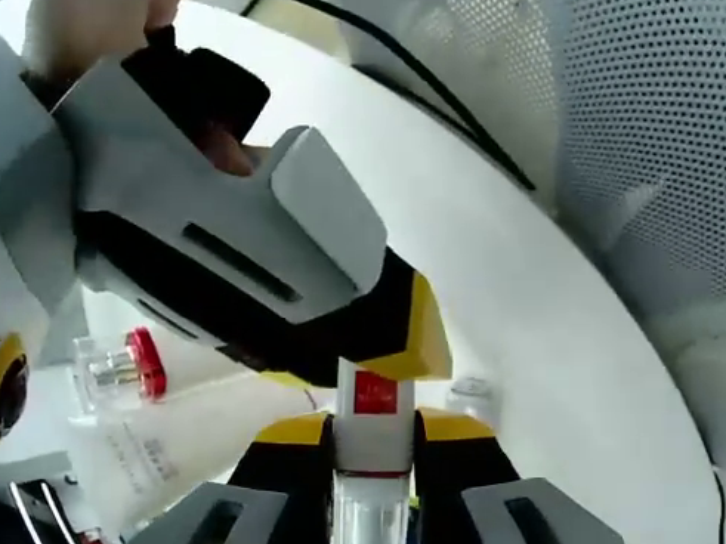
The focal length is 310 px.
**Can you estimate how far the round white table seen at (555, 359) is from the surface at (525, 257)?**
6.0 cm

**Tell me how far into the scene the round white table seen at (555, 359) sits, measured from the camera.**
14.6 cm

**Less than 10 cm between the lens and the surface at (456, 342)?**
no

